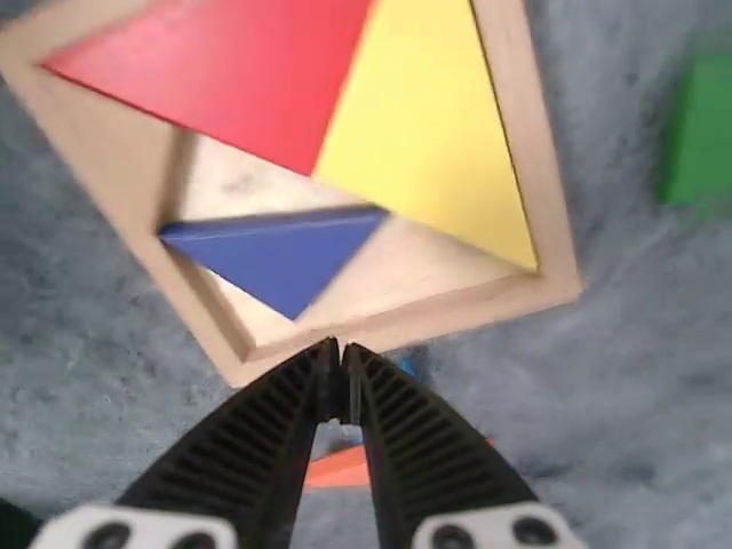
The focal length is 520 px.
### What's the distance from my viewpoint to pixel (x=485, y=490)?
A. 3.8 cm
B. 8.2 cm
B

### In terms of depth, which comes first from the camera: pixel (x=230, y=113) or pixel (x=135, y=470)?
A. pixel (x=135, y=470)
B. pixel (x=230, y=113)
B

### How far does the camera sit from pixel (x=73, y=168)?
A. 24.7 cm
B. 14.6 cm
B

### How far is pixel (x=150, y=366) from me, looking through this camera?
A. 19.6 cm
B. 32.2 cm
A

